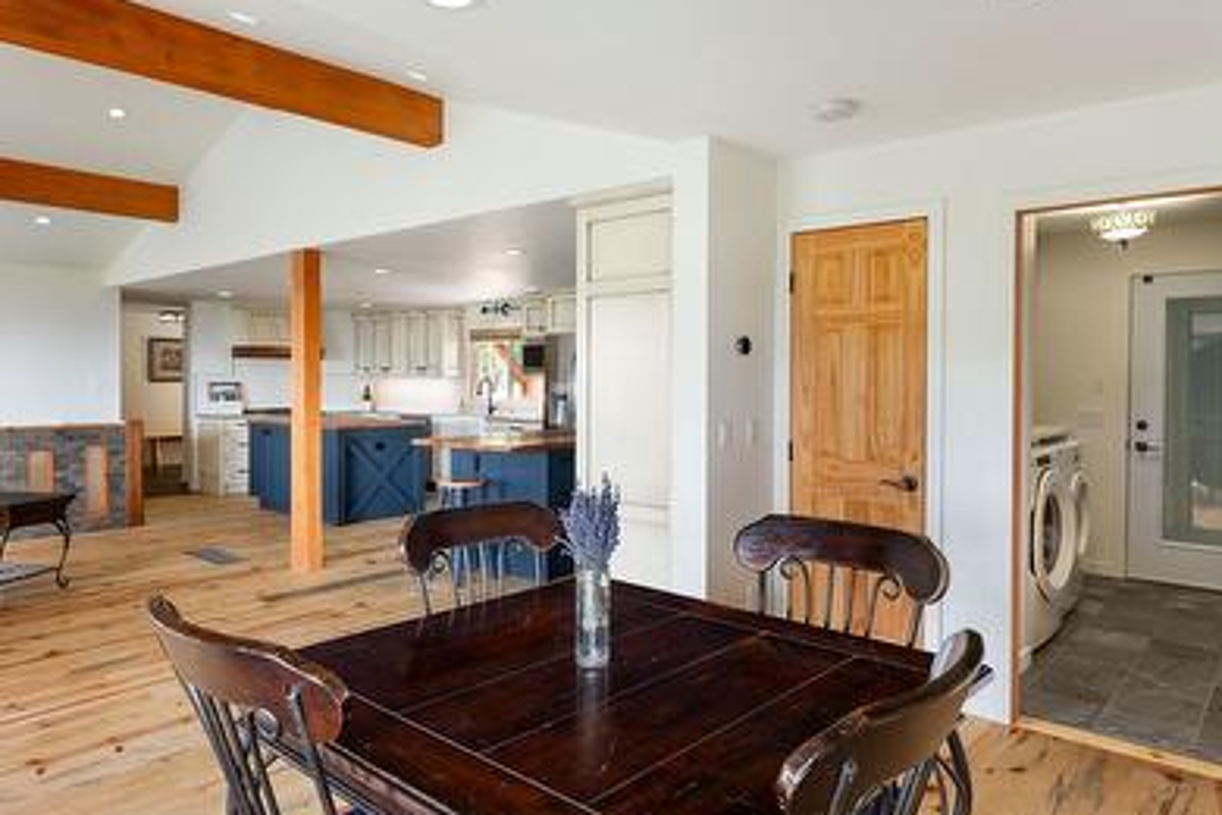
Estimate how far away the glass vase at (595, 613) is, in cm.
175.5
